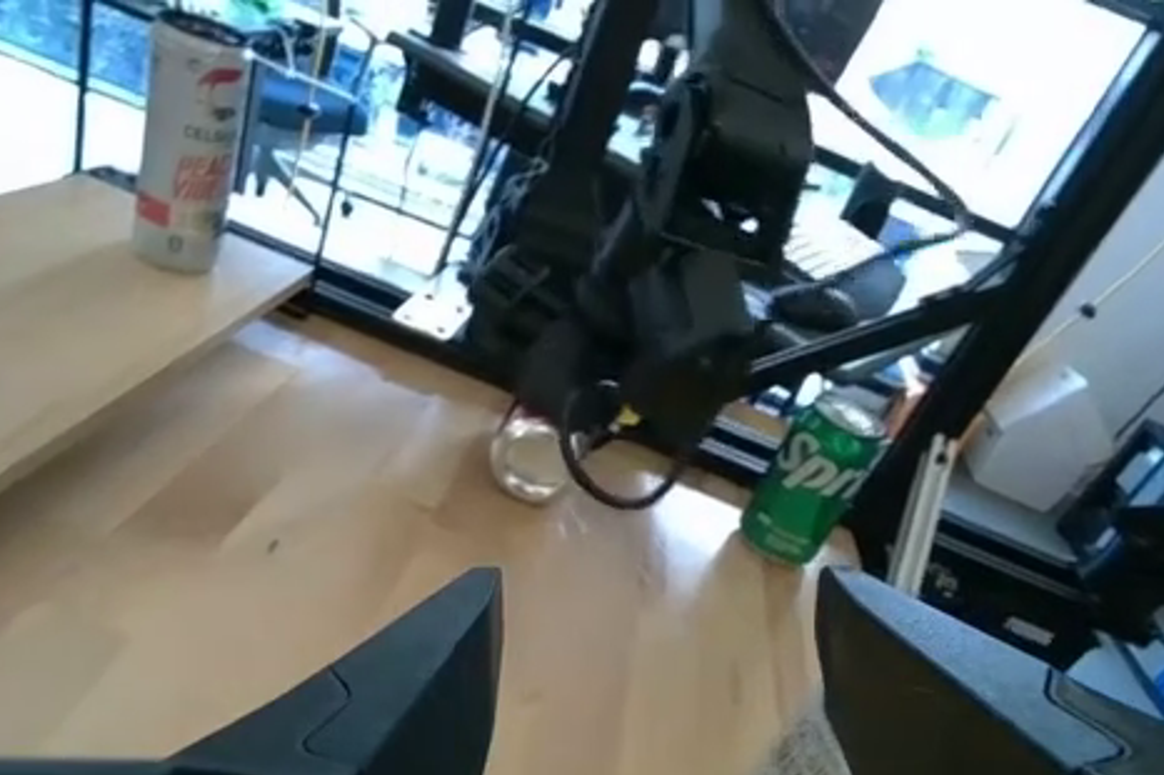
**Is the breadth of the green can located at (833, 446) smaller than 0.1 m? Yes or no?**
Yes

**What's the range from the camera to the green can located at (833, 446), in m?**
Approximately 0.564 m

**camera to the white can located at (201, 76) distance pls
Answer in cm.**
Approximately 49.8 cm

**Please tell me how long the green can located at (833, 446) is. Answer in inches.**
Approximately 5.2 in

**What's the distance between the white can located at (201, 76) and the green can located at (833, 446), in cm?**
Approximately 47.6 cm

